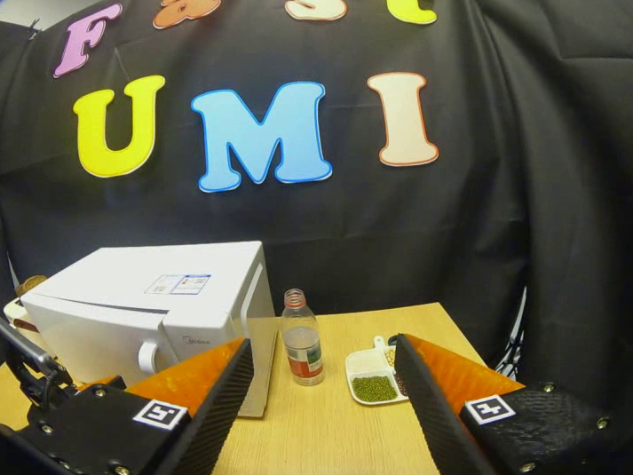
> Could you estimate how far pixel <518, 73> is from the camera? (Unit: inches)
20.0 in
> At what distance from the camera does pixel <525, 320> appear? (Unit: inches)
24.5 in
> how far away is pixel <522, 371> from pixel <525, 320>
(Unit: inches)
7.9 in
> Which one's nearer, pixel <425, 396> or pixel <473, 98>?
pixel <425, 396>
> Could you estimate how far pixel <407, 201> is from the camera? (Unit: inches)
26.5 in
> Say the depth of pixel <522, 371>. (Unit: inches)
23.7 in
> Compute the depth of pixel <514, 219> in camera coordinates. (Unit: inches)
24.4 in
